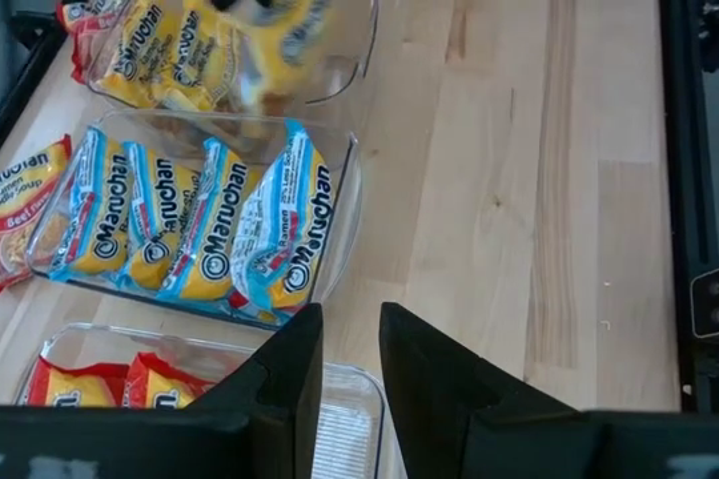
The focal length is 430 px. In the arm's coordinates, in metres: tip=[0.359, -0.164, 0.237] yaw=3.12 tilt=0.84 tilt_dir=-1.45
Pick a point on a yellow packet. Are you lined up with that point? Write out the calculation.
Yellow packet: at (196, 281)
Spot straight below the gripper: (374, 418)
Offset right in the picture ≈ -0.116 m
Offset up in the picture ≈ 0.084 m
Picture right, in the arm's axes = (cos(yaw), sin(yaw)) = (cos(3.12), sin(3.12)) = (-1.000, 0.022)
Picture up, in the arm's axes = (-sin(yaw), cos(yaw)) = (-0.022, -1.000)
Move = offset right * picture right + offset up * picture up = -0.116 * (-1.000, 0.022) + 0.084 * (-0.022, -1.000) = (0.114, -0.087) m
Target = tip + move = (0.359, -0.164) + (0.114, -0.087) = (0.473, -0.251) m
Distance to move = sqrt(0.114^2 + (-0.087)^2) = 0.143 m
Lined up (within 0.02 m)? 0.143 >= 0.02, so no
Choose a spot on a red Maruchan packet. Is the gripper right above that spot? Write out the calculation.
Red Maruchan packet: at (89, 386)
Spot straight below the gripper: (374, 418)
Offset right in the picture ≈ -0.188 m
Offset up in the picture ≈ 0.016 m
Picture right, in the arm's axes = (cos(yaw), sin(yaw)) = (cos(3.12), sin(3.12)) = (-1.000, 0.022)
Picture up, in the arm's axes = (-sin(yaw), cos(yaw)) = (-0.022, -1.000)
Move = offset right * picture right + offset up * picture up = -0.188 * (-1.000, 0.022) + 0.016 * (-0.022, -1.000) = (0.188, -0.020) m
Target = tip + move = (0.359, -0.164) + (0.188, -0.020) = (0.547, -0.184) m
Distance to move = sqrt(0.188^2 + (-0.020)^2) = 0.189 m
Lined up (within 0.02 m)? 0.189 >= 0.02, so no
